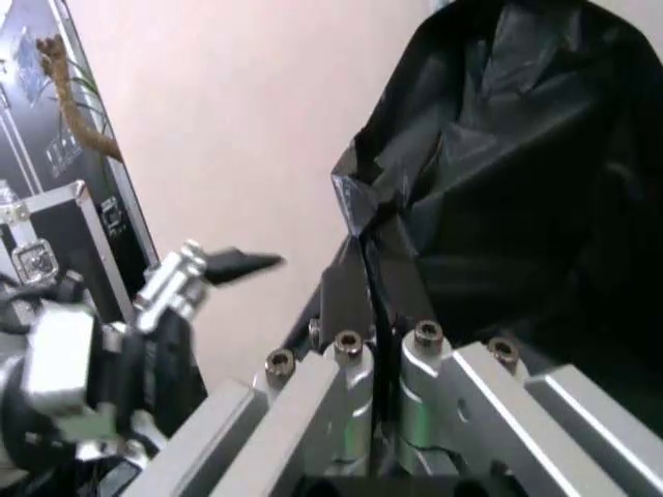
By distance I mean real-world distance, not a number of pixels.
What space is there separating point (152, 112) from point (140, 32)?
8.8 centimetres

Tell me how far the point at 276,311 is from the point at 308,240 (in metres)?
0.119

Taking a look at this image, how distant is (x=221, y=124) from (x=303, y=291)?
21.2 cm

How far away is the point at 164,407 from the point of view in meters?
0.224

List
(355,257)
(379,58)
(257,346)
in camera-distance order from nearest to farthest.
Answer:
(355,257), (379,58), (257,346)

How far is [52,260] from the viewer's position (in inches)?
33.95

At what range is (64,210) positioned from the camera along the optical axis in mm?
881

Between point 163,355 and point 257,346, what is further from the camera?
point 257,346

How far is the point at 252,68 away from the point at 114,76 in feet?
1.006

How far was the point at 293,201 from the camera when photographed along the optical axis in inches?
17.33

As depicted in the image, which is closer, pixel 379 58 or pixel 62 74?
pixel 379 58

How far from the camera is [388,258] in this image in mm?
122

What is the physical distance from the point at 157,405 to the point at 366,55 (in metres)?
0.297

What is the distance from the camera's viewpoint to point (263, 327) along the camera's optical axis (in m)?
0.540

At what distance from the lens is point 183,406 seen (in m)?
0.230

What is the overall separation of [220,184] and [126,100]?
0.221 meters

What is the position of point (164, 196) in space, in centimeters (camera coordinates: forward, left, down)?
(59.1, 28.8, -7.0)

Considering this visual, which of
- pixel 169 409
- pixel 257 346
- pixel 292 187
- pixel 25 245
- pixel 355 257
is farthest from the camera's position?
pixel 25 245

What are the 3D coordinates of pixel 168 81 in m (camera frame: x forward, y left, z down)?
(0.507, 0.241, -0.191)

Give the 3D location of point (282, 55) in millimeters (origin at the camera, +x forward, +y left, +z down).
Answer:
(393, 53, -171)

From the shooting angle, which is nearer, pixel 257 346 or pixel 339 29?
pixel 339 29

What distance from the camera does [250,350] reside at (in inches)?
22.76

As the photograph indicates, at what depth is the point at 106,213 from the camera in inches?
49.05
